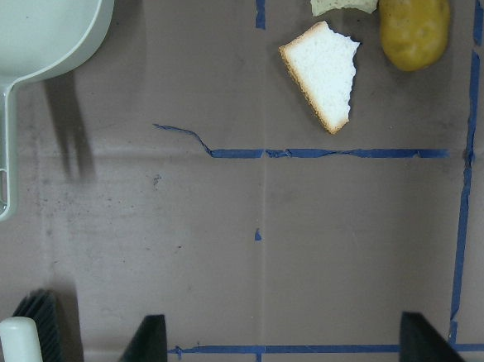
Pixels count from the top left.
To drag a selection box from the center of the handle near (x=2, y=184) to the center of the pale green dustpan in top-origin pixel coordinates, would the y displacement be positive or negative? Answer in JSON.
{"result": "negative"}

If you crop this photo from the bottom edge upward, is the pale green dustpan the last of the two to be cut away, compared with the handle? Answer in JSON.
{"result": "yes"}

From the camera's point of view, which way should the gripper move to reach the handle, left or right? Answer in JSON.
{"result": "left"}

